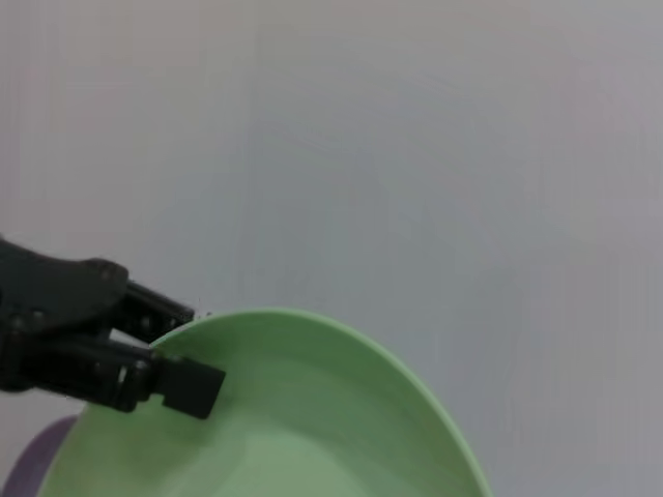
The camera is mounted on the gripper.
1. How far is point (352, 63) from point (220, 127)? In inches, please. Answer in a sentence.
Measured point to point, point (352, 63) and point (220, 127) are 6 in apart.
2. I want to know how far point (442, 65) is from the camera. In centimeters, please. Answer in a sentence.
The depth of point (442, 65) is 49 cm.
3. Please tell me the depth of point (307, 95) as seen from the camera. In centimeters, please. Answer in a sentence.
The z-distance from the camera to point (307, 95) is 54 cm.
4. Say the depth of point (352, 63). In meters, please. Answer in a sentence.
Relative to the camera, point (352, 63) sits at a depth of 0.53 m.
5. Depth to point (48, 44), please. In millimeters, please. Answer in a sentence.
Seen from the camera, point (48, 44) lies at a depth of 676 mm.
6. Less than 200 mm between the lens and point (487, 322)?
no
